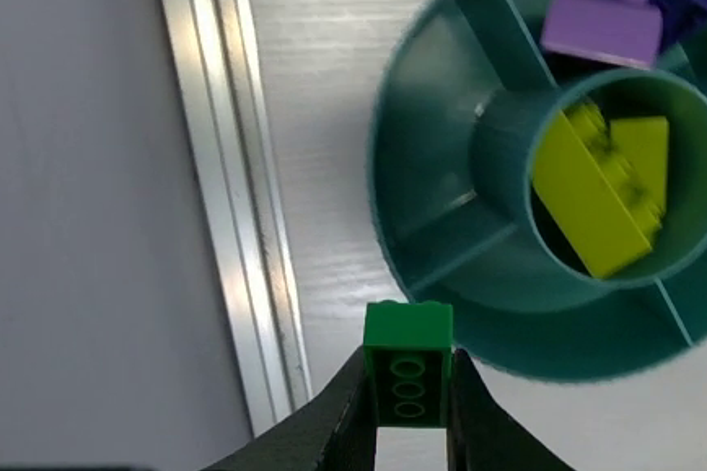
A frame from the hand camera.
Is moving the gripper left a move away from the teal bowl at (471, 95)? Yes or no? Yes.
If the robot picked up the teal bowl at (471, 95) and carried it to the green brick at (406, 336), would that object end up farther from the camera or closer to it than where it started? Closer.
When the teal bowl at (471, 95) is moved to the green brick at (406, 336), is the motion up or down in the image? Down.
